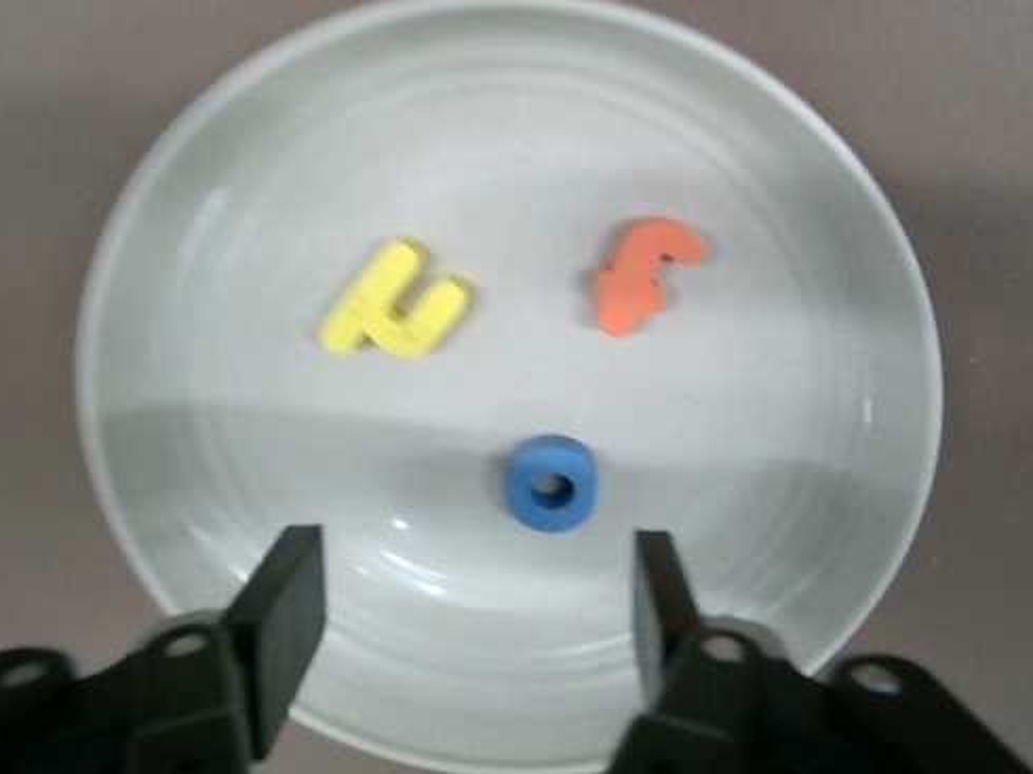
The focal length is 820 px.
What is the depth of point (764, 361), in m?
0.20
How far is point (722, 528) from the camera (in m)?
0.21
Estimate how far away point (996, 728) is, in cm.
23.4
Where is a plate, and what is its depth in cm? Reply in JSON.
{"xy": [197, 218], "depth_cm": 18.7}
